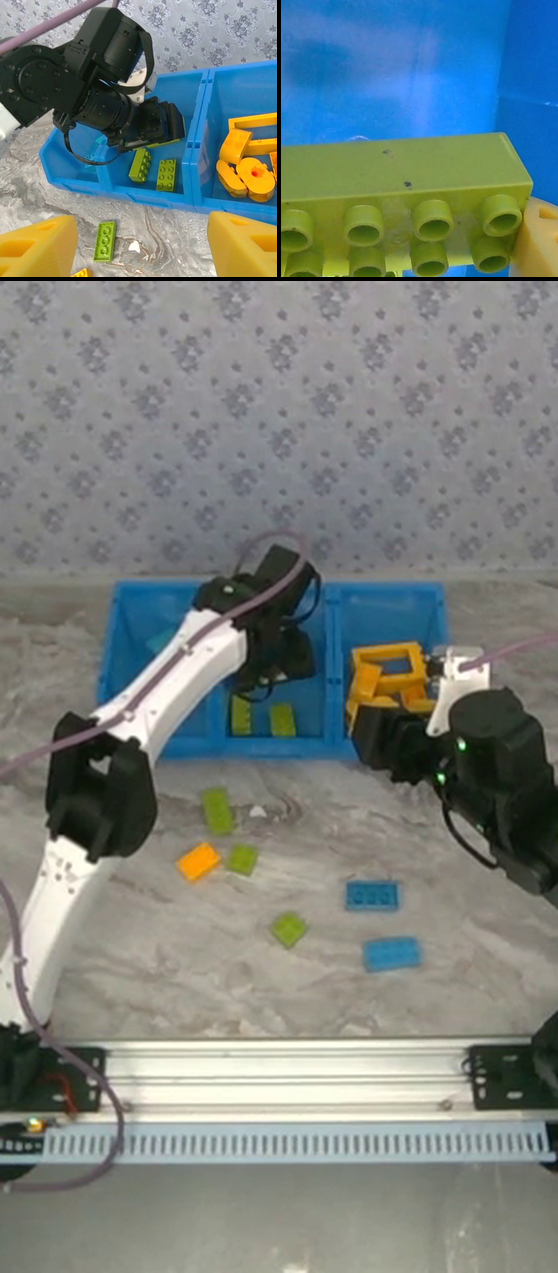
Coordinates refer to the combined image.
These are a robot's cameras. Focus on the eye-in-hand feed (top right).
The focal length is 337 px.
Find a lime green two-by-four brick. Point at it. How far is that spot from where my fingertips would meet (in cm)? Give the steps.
Where the fingertips would meet: pixel (392, 220), depth ≈ 9.3 cm
Lime green two-by-four brick: pixel (392, 183), depth ≈ 7.7 cm
Ahead = object depth - fingertip depth = 7.7 - 9.3 = -1.6 cm
Right of the fingertips ≈ 0.0 cm
Down from the fingertips ≈ -1.4 cm
Distance = √(ahead² + right² + down²) = √((-1.6)² + 0.0² + (-1.4)²) = 2.1 cm
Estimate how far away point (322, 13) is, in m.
0.143
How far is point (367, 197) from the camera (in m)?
0.074
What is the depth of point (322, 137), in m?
0.147
